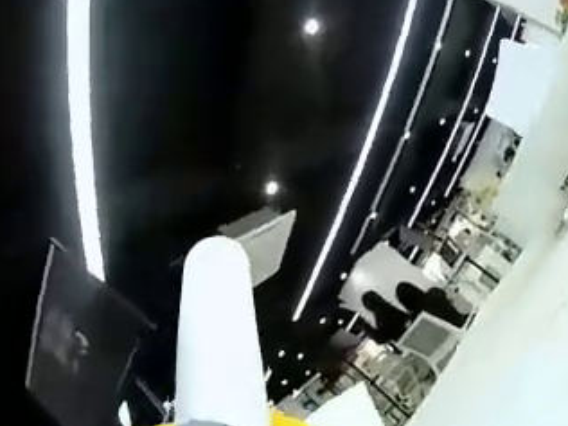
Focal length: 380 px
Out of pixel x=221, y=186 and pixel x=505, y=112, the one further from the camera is pixel x=221, y=186.
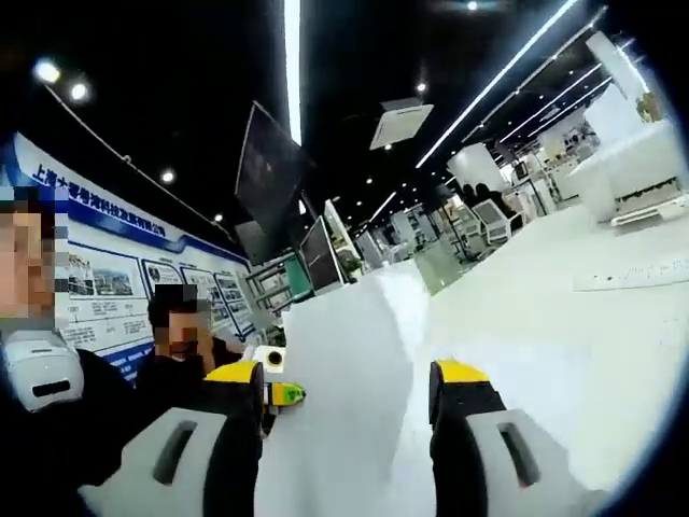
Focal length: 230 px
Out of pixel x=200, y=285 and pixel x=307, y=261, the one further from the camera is pixel x=200, y=285.
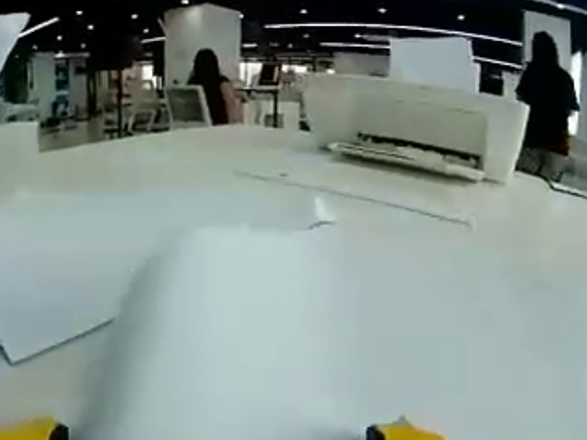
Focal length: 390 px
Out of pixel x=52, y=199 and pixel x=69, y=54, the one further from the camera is pixel x=69, y=54.
